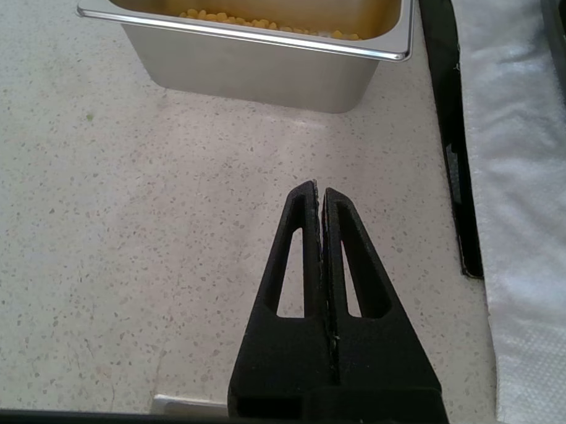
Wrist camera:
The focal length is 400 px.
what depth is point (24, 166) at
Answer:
I'd say 30.4 cm.
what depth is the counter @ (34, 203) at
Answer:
I'd say 29.1 cm.
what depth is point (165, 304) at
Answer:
I'd say 26.1 cm.
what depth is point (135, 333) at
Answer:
I'd say 25.3 cm.
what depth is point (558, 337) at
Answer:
I'd say 25.0 cm.
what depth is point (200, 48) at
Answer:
I'd say 28.0 cm.
